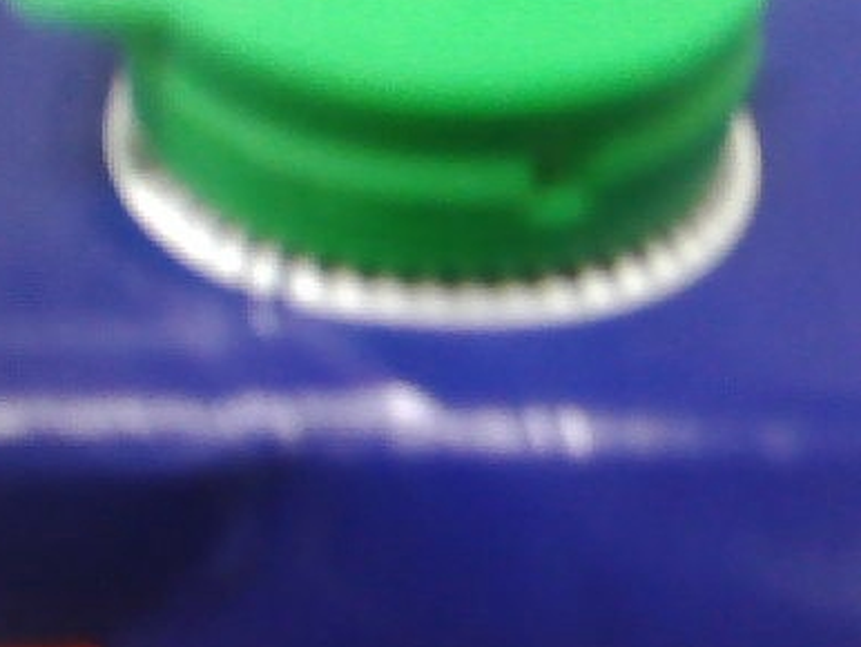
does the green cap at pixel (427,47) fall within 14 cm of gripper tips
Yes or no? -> Yes
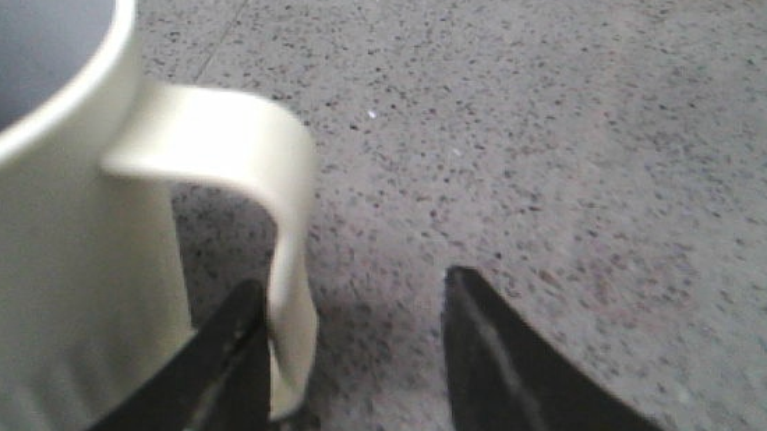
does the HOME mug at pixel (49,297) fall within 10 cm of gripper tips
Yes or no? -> Yes
